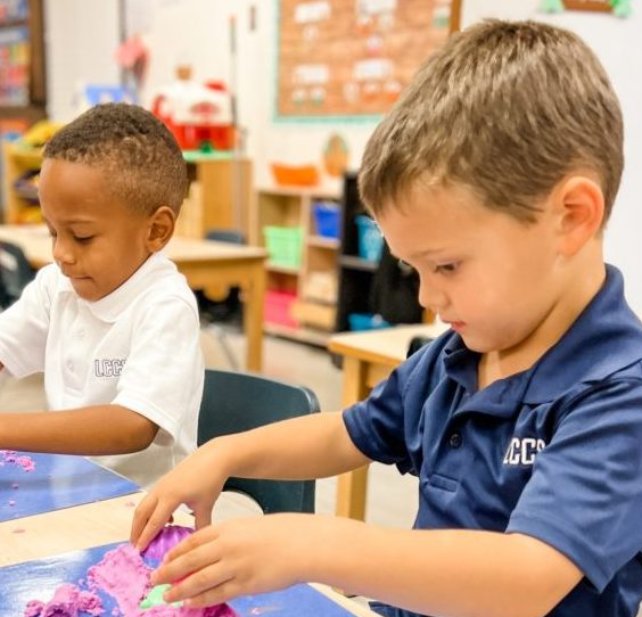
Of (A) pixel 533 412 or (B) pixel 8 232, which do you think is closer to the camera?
(A) pixel 533 412

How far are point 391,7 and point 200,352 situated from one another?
3621 millimetres

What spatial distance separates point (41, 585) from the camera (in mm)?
776

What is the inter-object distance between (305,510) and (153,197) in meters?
0.52

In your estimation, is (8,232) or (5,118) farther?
(5,118)

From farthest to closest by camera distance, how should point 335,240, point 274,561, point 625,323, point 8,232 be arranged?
point 335,240 → point 8,232 → point 625,323 → point 274,561

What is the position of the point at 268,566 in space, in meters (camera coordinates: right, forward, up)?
(-0.04, 0.65, -0.20)

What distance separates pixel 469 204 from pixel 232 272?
296 cm

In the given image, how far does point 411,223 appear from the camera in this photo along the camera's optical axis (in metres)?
0.73

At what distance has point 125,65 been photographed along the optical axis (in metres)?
6.28

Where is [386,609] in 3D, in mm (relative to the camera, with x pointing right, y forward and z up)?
(71, 936, -328)

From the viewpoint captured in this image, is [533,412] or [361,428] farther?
[361,428]

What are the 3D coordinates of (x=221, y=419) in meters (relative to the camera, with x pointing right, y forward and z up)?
(-0.17, 1.43, -0.18)

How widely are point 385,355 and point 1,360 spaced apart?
80 cm

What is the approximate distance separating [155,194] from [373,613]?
0.78 m

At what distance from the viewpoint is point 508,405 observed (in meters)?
0.81

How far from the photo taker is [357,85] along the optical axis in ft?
15.6

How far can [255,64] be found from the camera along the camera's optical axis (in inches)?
210

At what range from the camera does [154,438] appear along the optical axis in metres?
1.23

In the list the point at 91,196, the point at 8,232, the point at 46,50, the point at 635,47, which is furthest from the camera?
the point at 46,50

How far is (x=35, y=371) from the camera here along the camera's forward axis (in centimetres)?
150

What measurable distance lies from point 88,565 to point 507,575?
40 centimetres

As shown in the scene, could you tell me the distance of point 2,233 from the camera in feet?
13.1
